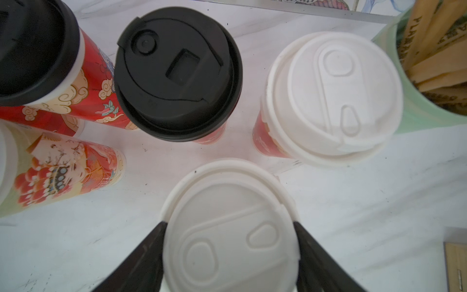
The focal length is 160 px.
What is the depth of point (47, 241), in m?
0.25
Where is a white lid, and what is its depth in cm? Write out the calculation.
Location: (229, 211)
Endpoints: (167, 225), (292, 225)
Span in pixels = 292 − 167 = 125 px
Real span ≈ 6.5 cm
Distance from the camera = focal length × real span / span in pixels = 160 × 6.5 / 125 = 8.3 cm
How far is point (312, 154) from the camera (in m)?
0.10
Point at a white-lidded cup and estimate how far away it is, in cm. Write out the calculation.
Location: (331, 113)
Endpoints: (319, 164), (345, 33)
Span in pixels = √((345 − 319)² + (164 − 33)²) = 134 px
Real span ≈ 8.0 cm
Distance from the camera = focal length × real span / span in pixels = 160 × 8.0 / 134 = 9.6 cm
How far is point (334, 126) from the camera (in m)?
0.09
